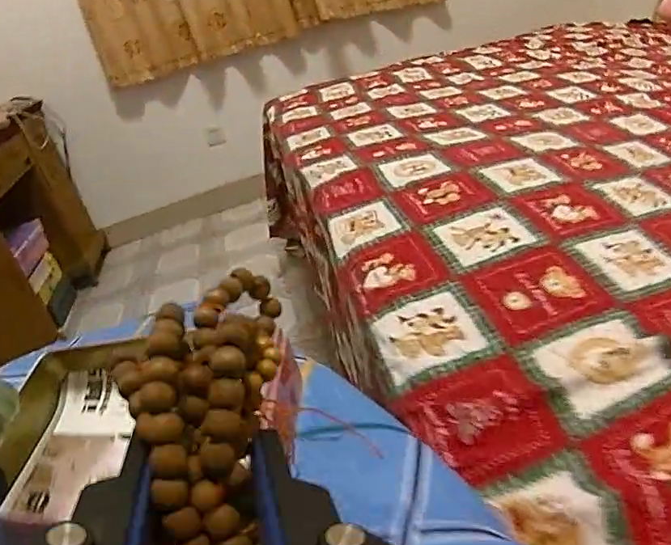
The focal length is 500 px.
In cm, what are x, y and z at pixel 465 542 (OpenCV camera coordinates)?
(6.2, 11.0, 18.3)

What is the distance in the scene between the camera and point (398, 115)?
83.2 centimetres

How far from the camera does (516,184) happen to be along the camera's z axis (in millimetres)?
502

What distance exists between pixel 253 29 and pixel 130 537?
2074 millimetres

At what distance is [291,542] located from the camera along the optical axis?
7.6cm

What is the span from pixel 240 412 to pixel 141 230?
7.415ft

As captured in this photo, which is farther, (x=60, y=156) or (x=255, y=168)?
(x=255, y=168)

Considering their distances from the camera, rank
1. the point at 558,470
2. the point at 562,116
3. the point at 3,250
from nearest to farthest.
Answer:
the point at 558,470, the point at 562,116, the point at 3,250

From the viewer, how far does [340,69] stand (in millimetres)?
2084

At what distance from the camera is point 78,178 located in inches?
78.78

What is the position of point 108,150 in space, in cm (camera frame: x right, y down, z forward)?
(-97.6, -56.2, 198.5)

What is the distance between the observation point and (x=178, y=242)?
2.041 metres

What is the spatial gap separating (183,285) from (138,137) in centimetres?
76.0

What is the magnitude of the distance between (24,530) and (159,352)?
199 mm

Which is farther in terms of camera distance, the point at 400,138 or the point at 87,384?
the point at 400,138

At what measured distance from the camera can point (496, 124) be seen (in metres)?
0.702

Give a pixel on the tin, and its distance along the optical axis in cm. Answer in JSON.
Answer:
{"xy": [52, 396], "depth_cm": 33.3}

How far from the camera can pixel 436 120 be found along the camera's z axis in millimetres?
775

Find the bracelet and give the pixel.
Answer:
[161,428]
